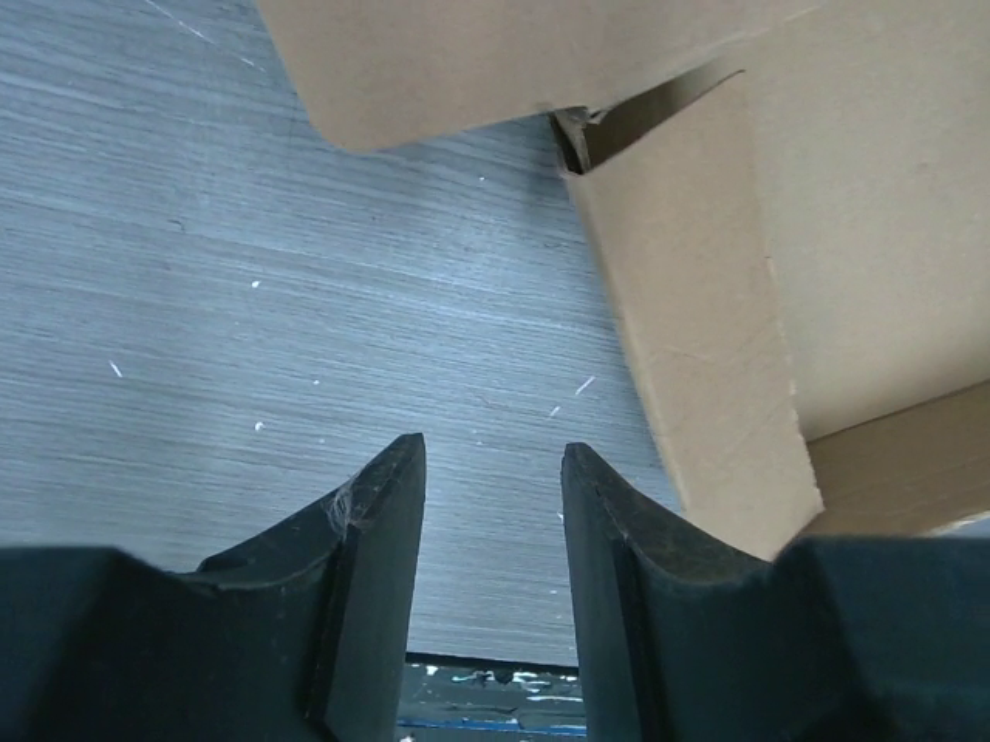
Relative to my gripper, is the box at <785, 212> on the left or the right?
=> Right.
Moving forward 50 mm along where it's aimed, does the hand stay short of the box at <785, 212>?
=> Yes.
